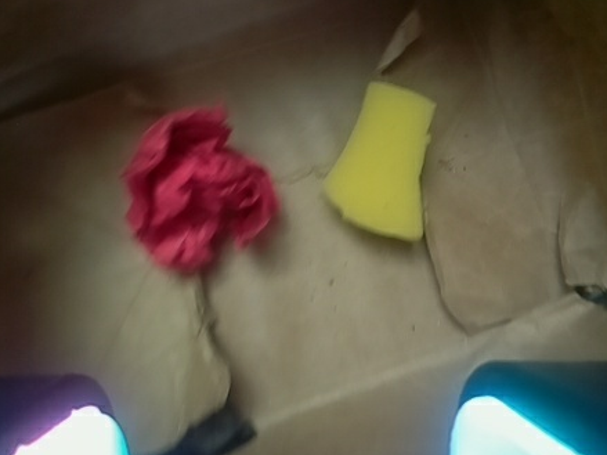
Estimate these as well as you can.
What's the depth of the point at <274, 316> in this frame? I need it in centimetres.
20.2cm
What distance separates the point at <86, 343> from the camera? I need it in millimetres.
190mm
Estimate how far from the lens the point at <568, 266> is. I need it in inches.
7.9in
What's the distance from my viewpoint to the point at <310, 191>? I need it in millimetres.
211mm
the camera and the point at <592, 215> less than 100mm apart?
no
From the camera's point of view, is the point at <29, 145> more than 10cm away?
yes
